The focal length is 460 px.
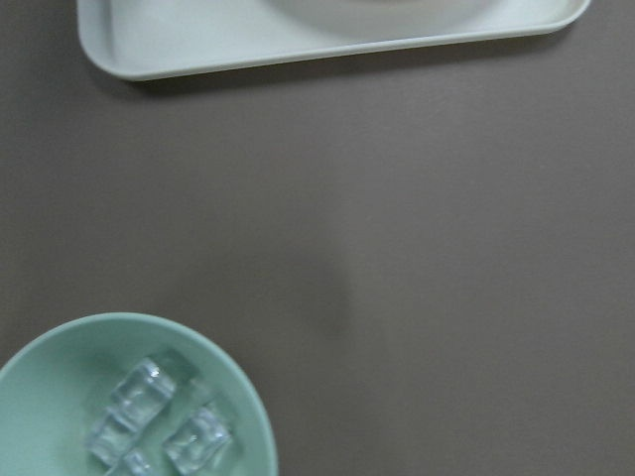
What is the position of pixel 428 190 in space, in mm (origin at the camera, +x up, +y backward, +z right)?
(27, -270, 64)

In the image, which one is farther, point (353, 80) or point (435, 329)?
point (353, 80)

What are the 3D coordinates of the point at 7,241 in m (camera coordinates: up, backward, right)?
(-0.003, -0.270, -0.184)

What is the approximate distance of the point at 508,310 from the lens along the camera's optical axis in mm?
258

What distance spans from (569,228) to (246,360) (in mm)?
200

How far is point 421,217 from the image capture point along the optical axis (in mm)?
268

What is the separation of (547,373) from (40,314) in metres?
0.288

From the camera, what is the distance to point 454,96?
0.915 ft

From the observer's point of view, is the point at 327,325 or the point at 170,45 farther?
the point at 170,45

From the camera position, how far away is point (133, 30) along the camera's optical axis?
28.8cm

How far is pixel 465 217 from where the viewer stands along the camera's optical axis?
267 mm

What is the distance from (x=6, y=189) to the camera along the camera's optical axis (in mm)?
275

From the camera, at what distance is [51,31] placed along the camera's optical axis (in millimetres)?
290

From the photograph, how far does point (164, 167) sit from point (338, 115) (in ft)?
0.360

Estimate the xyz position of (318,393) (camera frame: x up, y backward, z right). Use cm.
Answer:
(-8.7, -25.3, 0.0)

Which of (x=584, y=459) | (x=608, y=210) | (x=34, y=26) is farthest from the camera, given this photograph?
(x=34, y=26)

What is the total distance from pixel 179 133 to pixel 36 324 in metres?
0.138

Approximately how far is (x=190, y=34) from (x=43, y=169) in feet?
0.402

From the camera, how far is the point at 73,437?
0.247 meters

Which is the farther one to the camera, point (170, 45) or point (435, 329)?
point (170, 45)

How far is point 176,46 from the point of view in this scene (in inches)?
11.26

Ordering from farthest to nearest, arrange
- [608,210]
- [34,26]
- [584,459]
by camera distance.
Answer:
[34,26], [608,210], [584,459]

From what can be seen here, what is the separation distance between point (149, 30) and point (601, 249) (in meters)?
0.303
